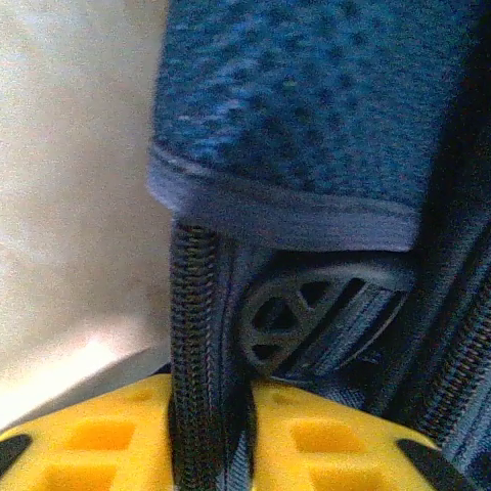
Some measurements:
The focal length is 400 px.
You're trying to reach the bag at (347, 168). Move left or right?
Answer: right
